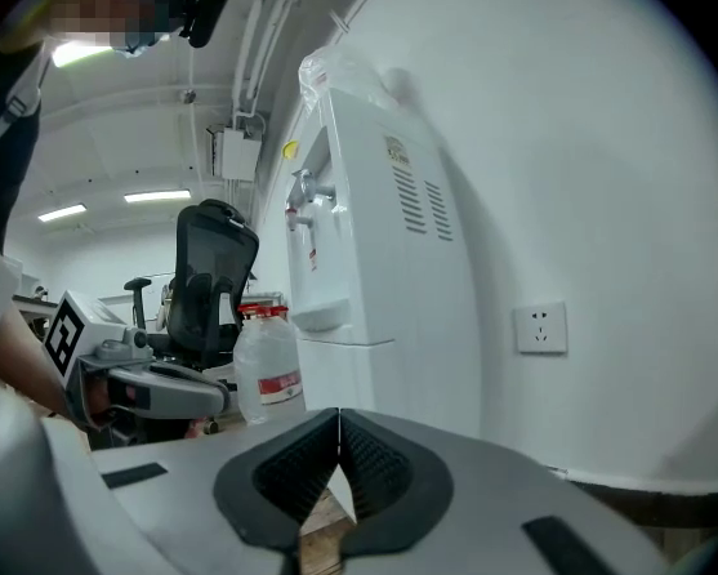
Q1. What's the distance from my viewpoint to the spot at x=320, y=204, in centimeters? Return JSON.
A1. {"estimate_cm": 36.5}

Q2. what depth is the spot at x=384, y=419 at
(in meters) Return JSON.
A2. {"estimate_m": 0.087}

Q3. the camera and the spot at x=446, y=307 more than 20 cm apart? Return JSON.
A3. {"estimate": true}

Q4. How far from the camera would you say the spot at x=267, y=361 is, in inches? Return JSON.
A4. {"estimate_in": 23.7}

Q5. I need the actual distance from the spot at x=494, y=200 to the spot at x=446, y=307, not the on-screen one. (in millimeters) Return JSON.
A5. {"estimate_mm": 233}

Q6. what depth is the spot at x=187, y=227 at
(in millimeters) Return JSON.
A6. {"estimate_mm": 629}

